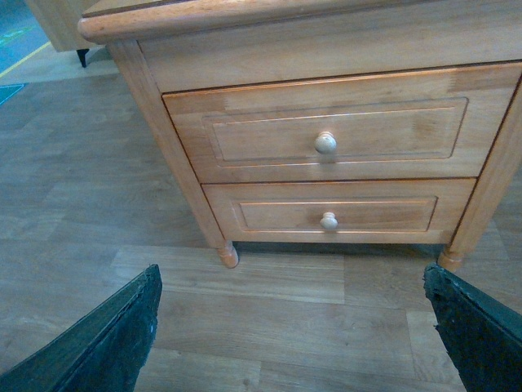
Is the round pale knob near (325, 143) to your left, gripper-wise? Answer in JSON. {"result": false}
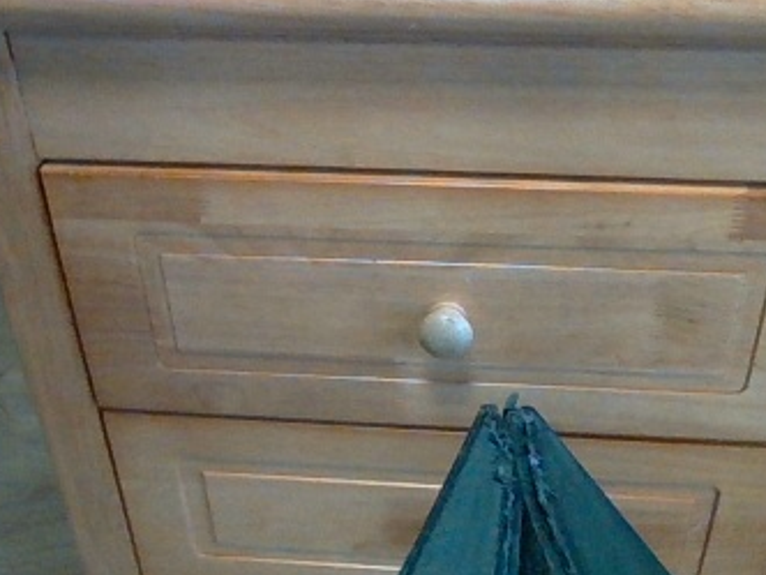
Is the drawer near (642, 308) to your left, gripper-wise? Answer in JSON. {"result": false}
